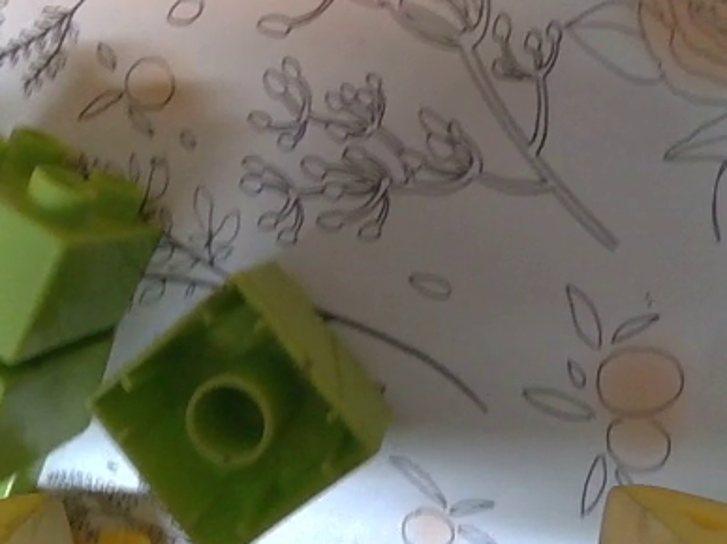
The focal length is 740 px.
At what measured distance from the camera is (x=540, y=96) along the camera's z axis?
0.374ft

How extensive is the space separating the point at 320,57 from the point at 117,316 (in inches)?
2.22

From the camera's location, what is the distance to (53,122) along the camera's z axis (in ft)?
0.417

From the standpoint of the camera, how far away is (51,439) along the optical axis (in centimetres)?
12.0

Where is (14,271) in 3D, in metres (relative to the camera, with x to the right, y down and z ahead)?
(-0.047, 0.000, 0.097)

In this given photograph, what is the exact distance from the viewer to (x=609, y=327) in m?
0.117

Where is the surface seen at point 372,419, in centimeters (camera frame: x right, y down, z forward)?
(0.1, 2.2, 11.3)

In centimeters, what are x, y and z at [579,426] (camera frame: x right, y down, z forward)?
(3.4, 2.5, 11.9)

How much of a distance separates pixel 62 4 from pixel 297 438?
8.5 centimetres

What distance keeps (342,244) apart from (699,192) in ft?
0.182

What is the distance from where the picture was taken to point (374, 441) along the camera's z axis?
108 millimetres

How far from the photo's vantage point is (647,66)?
0.111 m

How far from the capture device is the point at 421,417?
12.3 cm

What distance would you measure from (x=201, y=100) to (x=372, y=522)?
0.077 m

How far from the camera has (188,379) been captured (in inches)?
4.55

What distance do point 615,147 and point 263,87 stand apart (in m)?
0.057

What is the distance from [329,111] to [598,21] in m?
0.044

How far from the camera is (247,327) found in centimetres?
11.5
